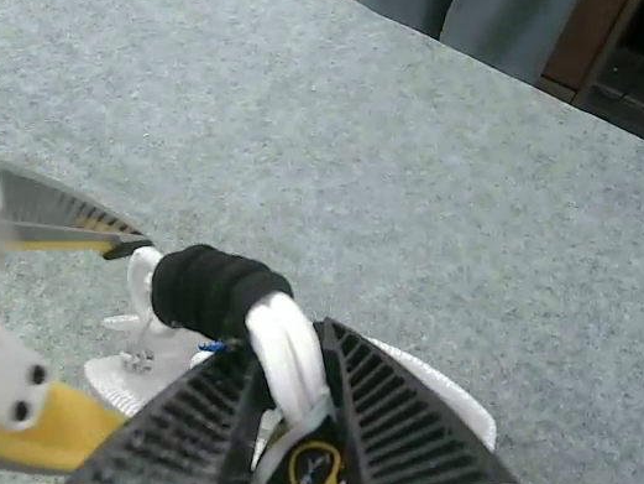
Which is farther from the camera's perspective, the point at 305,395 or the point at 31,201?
the point at 31,201

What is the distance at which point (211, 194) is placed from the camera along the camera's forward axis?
418 millimetres

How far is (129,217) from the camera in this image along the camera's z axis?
409mm

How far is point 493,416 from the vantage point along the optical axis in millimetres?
338

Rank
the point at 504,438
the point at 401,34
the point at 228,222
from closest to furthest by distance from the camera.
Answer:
the point at 504,438 < the point at 228,222 < the point at 401,34

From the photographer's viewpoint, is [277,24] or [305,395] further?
[277,24]

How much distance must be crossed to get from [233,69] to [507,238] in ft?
0.878

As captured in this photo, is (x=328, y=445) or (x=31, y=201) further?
(x=31, y=201)

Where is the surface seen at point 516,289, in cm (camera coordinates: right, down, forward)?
(13.3, 3.2, 38.3)

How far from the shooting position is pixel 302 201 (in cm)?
41.7

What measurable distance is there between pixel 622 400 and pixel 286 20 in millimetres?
408

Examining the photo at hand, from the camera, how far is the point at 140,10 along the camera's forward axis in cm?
52.2

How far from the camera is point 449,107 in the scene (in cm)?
46.5

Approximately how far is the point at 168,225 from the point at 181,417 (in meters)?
0.321

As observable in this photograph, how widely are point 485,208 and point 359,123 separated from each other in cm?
12.3

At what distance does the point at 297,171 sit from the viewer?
43.1 centimetres

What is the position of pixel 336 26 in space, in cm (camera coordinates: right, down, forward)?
(1.4, -19.6, 51.3)

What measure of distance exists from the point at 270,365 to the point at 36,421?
3.29 inches

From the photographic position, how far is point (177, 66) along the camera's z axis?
0.486 metres

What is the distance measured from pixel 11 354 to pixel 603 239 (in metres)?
0.383

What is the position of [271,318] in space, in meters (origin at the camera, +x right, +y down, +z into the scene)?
(-0.010, 0.016, 0.115)

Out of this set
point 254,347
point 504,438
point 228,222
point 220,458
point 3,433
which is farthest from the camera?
point 228,222

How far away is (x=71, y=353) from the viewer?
356 mm
